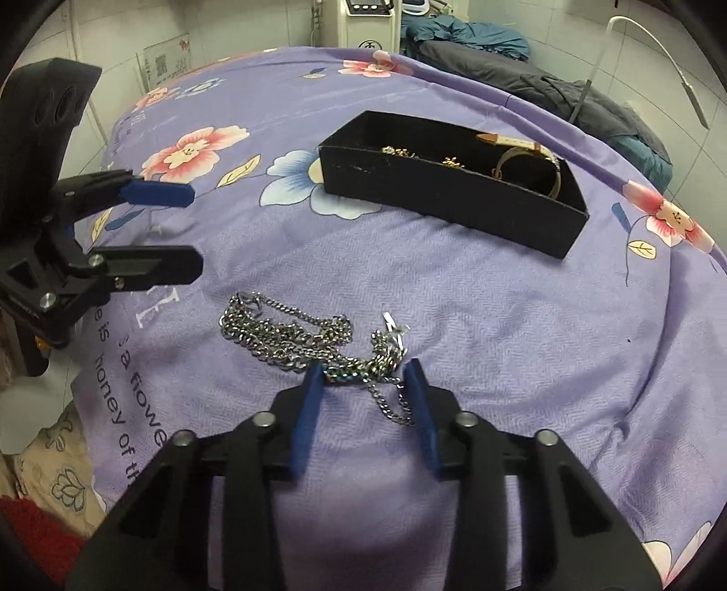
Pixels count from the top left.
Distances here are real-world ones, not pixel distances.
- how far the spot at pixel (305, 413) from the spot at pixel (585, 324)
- 162 millimeters
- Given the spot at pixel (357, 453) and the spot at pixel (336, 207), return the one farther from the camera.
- the spot at pixel (336, 207)
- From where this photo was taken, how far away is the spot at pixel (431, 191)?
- 175 millimeters
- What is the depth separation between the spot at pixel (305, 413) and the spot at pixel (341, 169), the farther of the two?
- 104 millimeters
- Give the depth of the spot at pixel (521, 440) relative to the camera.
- 70 millimeters
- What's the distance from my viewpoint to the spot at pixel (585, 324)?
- 129 millimeters
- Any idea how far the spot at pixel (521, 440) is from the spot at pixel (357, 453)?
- 61 millimeters
